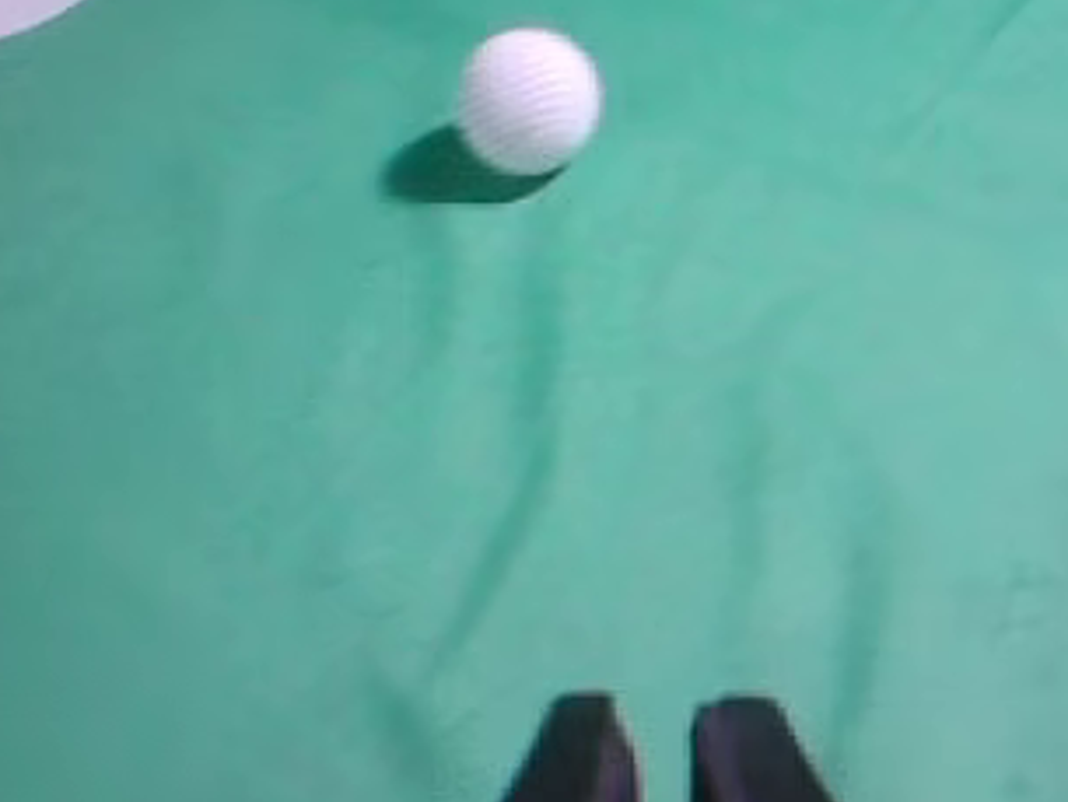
For the small white dimpled ball, the width is 1.6 inches.
